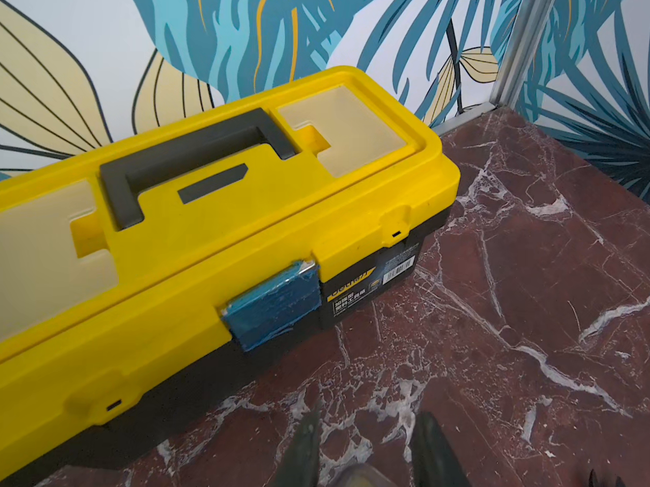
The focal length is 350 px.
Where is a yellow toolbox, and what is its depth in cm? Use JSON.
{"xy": [124, 278], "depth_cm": 20.0}
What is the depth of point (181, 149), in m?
0.27
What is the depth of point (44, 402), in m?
0.18
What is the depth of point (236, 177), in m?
0.25
